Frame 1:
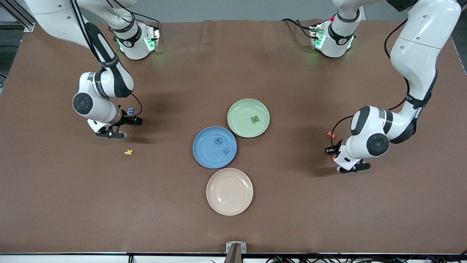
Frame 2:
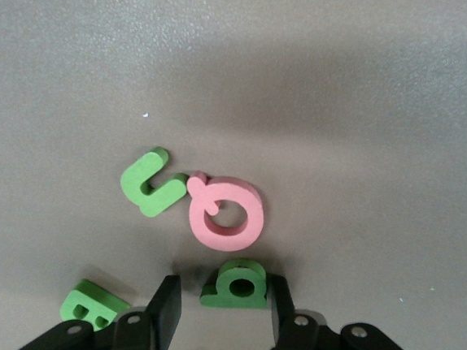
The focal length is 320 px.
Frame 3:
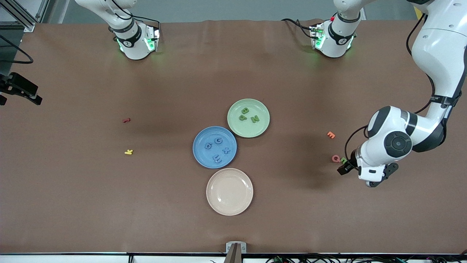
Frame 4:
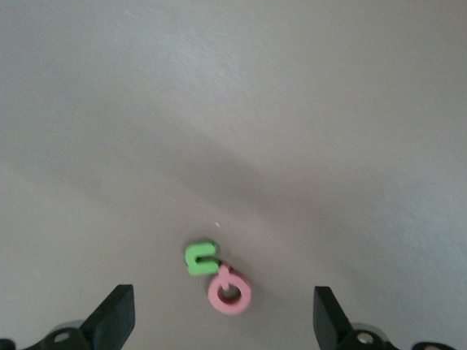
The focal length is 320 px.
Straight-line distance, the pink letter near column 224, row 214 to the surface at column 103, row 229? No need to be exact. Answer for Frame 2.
Between the pink letter near column 224, row 214 and the surface at column 103, row 229, the distance is 6 cm.
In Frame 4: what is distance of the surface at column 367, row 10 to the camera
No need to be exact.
The surface at column 367, row 10 is at a depth of 21 cm.
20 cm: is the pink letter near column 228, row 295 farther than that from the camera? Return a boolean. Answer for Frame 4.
true
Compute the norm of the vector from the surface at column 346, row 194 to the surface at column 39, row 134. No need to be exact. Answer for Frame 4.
The surface at column 346, row 194 and the surface at column 39, row 134 are 24 cm apart.
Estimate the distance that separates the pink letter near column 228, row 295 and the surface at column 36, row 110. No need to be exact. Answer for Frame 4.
The surface at column 36, row 110 lies at a distance from the pink letter near column 228, row 295 of about 21 cm.
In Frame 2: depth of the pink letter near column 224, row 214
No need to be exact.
The pink letter near column 224, row 214 lies at roughly 14 cm from the camera.
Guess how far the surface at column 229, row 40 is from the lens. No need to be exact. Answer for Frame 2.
The range from the camera to the surface at column 229, row 40 is 12 cm.
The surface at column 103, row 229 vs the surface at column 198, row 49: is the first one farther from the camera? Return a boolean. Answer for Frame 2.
true
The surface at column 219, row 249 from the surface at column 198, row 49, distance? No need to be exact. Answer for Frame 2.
The real-world distance between the surface at column 219, row 249 and the surface at column 198, row 49 is approximately 8 cm.
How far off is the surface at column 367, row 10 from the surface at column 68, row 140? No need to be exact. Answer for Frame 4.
The distance from the surface at column 68, row 140 to the surface at column 367, row 10 is 23 cm.
